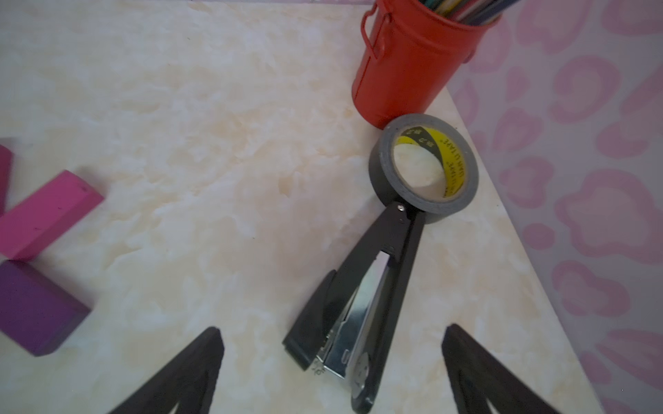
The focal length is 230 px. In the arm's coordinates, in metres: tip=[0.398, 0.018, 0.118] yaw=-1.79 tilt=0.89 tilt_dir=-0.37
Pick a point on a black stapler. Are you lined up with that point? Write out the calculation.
Black stapler: at (366, 305)
Where the gripper would land if lowered straight down: (309, 330)
Error right in the picture ≈ 0.044 m
Error up in the picture ≈ 0.016 m
Picture right, in the arm's axes = (cos(yaw), sin(yaw)) = (cos(-1.79), sin(-1.79)) = (-0.217, -0.976)
Picture up, in the arm's axes = (-sin(yaw), cos(yaw)) = (0.976, -0.217)
Move = error right * picture right + error up * picture up = 0.044 * (-0.217, -0.976) + 0.016 * (0.976, -0.217) = (0.006, -0.046) m
Goal = tip + move = (0.398, 0.018) + (0.006, -0.046) = (0.404, -0.028) m
Distance to move = sqrt(0.006^2 + (-0.046)^2) = 0.046 m
Lined up (within 0.02 m)? 0.046 >= 0.02, so no
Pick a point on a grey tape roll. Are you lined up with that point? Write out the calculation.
Grey tape roll: at (423, 169)
Where the gripper would land if lowered straight down: (309, 330)
Error right in the picture ≈ 0.123 m
Error up in the picture ≈ 0.149 m
Picture right, in the arm's axes = (cos(yaw), sin(yaw)) = (cos(-1.79), sin(-1.79)) = (-0.217, -0.976)
Picture up, in the arm's axes = (-sin(yaw), cos(yaw)) = (0.976, -0.217)
Move = error right * picture right + error up * picture up = 0.123 * (-0.217, -0.976) + 0.149 * (0.976, -0.217) = (0.119, -0.152) m
Goal = tip + move = (0.398, 0.018) + (0.119, -0.152) = (0.517, -0.134) m
Distance to move = sqrt(0.119^2 + (-0.152)^2) = 0.193 m
Lined up (within 0.02 m)? 0.193 >= 0.02, so no
